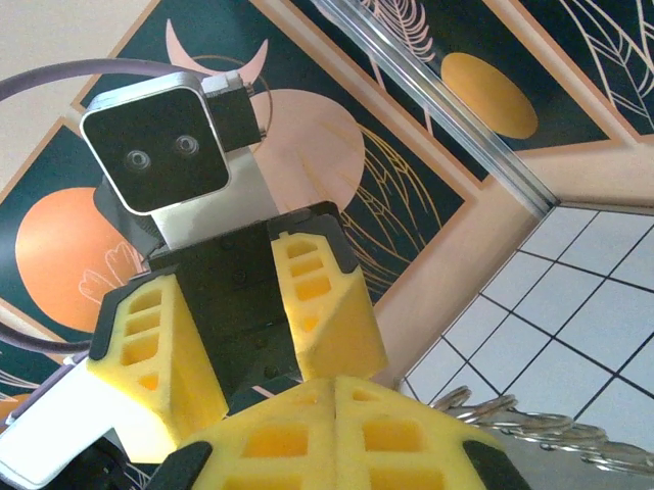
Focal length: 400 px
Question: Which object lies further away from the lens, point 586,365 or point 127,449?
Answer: point 586,365

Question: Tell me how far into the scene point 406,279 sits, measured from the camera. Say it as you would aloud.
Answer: seventy-six centimetres

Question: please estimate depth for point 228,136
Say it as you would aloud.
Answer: sixteen centimetres

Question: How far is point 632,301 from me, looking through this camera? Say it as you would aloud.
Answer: forty-five centimetres

